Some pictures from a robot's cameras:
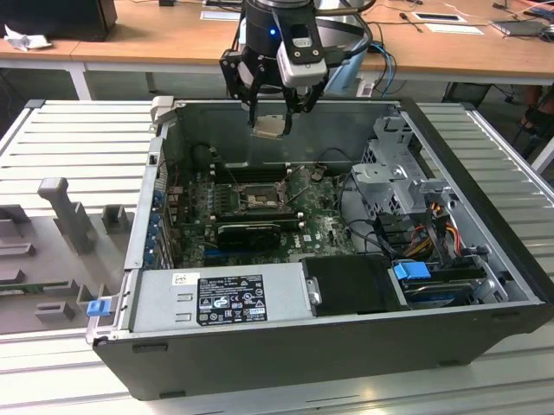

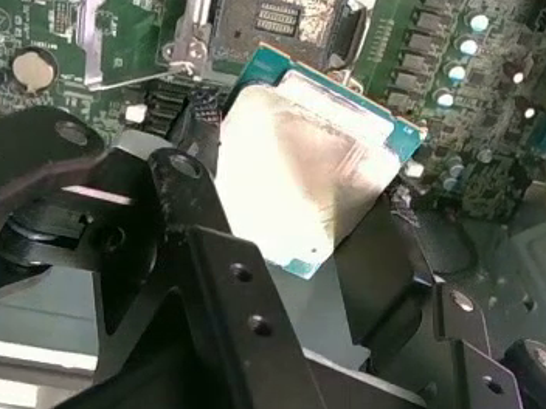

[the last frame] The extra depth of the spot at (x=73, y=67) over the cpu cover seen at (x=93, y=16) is 67mm.
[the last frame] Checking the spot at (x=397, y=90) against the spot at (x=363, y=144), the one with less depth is the spot at (x=363, y=144).
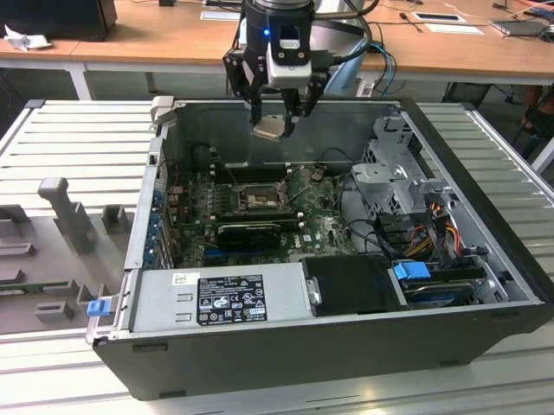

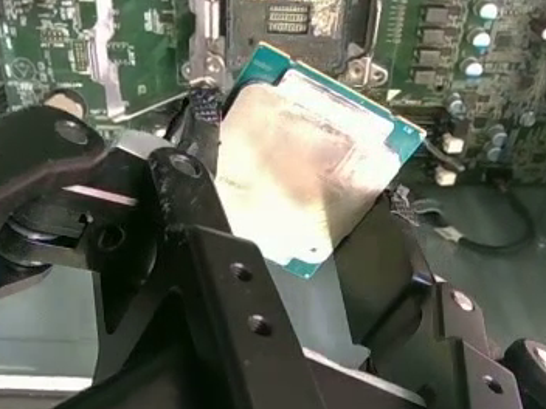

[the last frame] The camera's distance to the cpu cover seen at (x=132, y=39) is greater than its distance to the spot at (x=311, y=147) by 157mm.
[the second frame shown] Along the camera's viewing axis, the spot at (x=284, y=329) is 80mm out.
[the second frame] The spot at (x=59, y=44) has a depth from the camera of 299mm.
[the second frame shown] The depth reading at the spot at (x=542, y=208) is 330mm.
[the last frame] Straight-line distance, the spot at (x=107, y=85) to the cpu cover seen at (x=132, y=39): 54mm.
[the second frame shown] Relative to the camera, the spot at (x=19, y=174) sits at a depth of 86mm.
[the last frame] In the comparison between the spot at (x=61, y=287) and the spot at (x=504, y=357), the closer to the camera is the spot at (x=504, y=357).
